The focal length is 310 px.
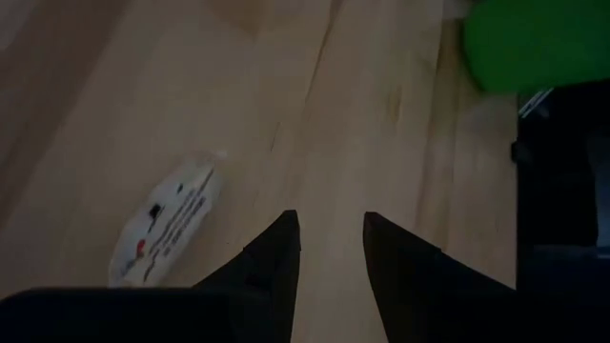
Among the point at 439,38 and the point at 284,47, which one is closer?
the point at 284,47

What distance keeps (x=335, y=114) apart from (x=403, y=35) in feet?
0.44

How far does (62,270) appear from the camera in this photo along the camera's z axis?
0.12m

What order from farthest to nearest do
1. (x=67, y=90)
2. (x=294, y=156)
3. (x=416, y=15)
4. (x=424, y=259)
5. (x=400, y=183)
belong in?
(x=416, y=15), (x=400, y=183), (x=294, y=156), (x=67, y=90), (x=424, y=259)

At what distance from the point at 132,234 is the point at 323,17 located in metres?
0.20

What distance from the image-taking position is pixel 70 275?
0.411ft

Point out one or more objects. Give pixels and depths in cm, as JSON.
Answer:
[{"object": "white wrapped sweet", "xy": [167, 224], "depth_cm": 15.0}]

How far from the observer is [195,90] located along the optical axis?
0.552 feet

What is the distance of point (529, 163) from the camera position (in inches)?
16.56

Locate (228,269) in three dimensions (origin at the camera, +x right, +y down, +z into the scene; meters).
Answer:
(-0.017, 0.020, 0.066)

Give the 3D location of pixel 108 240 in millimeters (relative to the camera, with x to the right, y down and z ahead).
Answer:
(-88, 29, 135)

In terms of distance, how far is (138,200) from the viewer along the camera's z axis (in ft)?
0.47

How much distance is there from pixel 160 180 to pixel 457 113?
11.97 inches

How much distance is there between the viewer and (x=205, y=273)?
0.513ft

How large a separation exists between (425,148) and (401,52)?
9.2 centimetres

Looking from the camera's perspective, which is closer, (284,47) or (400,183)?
(284,47)

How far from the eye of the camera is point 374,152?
0.24 metres

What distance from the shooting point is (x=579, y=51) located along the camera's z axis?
0.28 meters
